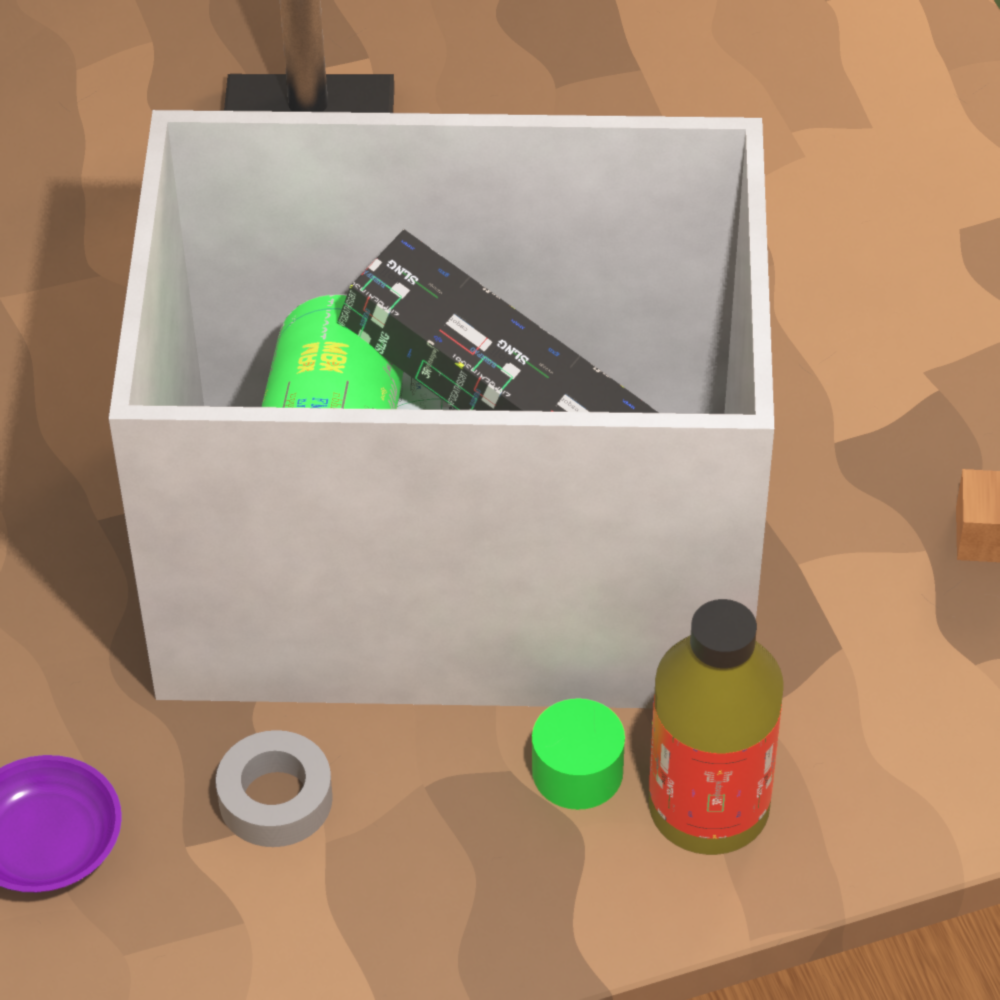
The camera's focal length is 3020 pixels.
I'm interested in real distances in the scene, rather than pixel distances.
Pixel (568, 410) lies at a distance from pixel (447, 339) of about 0.07 metres.
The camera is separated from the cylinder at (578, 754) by 1.48 metres.
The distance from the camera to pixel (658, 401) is 1.64 metres.
